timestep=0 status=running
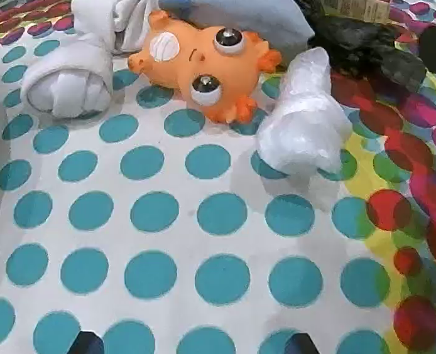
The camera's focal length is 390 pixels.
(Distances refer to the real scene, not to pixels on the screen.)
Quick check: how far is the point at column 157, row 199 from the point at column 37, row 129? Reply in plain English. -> 107 millimetres or so.
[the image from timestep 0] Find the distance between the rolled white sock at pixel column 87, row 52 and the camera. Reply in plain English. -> 213 millimetres from the camera.
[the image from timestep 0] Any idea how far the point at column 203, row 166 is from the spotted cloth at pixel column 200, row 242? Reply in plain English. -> That's roughly 46 millimetres.
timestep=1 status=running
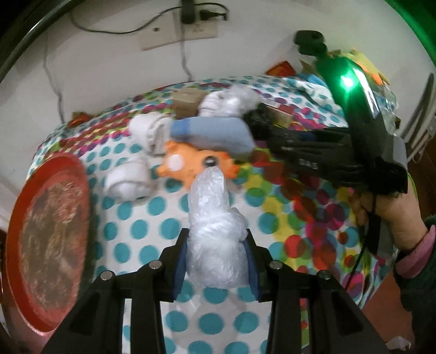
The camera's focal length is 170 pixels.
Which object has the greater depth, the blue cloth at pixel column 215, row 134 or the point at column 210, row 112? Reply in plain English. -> It's the point at column 210, row 112.
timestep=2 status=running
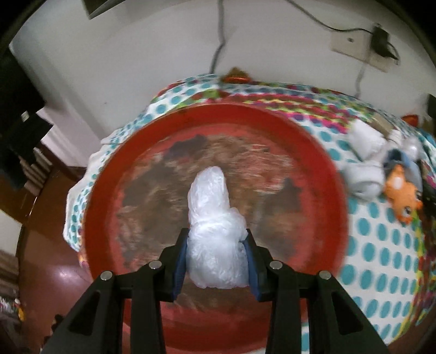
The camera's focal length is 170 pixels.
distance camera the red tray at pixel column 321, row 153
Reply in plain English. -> It's about 163 millimetres away.
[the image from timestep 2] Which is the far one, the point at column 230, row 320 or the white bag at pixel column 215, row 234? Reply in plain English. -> The point at column 230, row 320 lies farther out.
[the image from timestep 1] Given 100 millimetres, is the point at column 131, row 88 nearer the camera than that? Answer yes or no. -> no
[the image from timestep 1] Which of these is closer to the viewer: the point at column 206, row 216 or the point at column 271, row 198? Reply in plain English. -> The point at column 206, row 216, it seems.
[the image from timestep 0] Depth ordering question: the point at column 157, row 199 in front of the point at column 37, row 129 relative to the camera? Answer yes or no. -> yes
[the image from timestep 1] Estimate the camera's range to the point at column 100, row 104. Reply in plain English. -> Approximately 322 millimetres.
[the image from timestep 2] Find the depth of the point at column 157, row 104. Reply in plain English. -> The depth is 317 millimetres.
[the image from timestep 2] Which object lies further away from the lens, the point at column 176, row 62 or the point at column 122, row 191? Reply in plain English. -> The point at column 176, row 62 is further.
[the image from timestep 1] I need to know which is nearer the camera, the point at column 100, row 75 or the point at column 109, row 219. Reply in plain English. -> The point at column 109, row 219 is closer.
